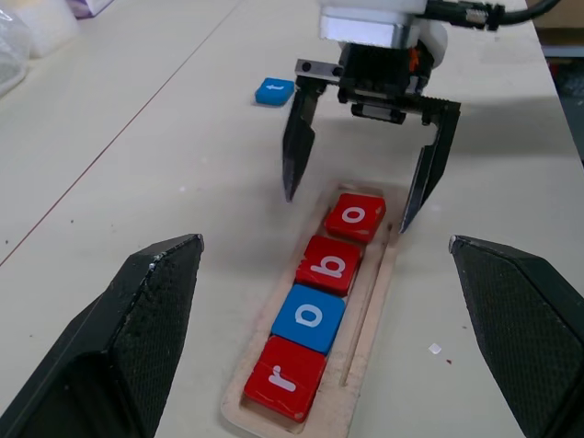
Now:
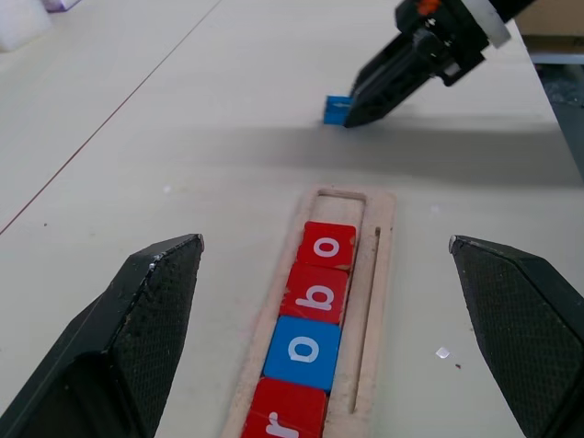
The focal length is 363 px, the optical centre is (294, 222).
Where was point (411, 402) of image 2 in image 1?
[398, 379]
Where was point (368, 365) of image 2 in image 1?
[360, 345]
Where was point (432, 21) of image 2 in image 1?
moved
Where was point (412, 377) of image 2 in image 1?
[400, 357]
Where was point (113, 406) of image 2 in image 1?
on the gripper
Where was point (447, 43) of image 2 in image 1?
moved
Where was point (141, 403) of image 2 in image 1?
on the gripper
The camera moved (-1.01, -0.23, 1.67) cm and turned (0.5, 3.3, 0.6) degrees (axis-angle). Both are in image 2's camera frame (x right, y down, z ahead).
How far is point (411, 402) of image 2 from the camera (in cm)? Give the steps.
In image 1: (398, 379)
Lens distortion: small
With the camera's turn undone = (398, 379) rotated by (-0.5, -3.3, -0.6) degrees = (378, 379)
Parallax in x = 378 - 411 = -33 px
Pixels from centre = 378 - 294 = 84 px
Depth = (focal length · move right - pixels from centre · move ahead) / parallax = (363 · (-1.01) - 84 · 1.67) / (-33) = (-366.63 - 140.28) / (-33) = -506.91 / (-33) = 15.4 cm
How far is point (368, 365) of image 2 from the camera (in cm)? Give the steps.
In image 1: (360, 345)
Lens distortion: small
With the camera's turn undone = (360, 345) rotated by (-0.5, -3.3, -0.6) degrees = (340, 347)
Parallax in x = 340 - 368 = -28 px
Pixels from centre = 340 - 294 = 46 px
Depth = (focal length · move right - pixels from centre · move ahead) / parallax = (363 · (-1.01) - 46 · 1.67) / (-28) = (-366.63 - 76.82) / (-28) = -443.45 / (-28) = 15.8 cm
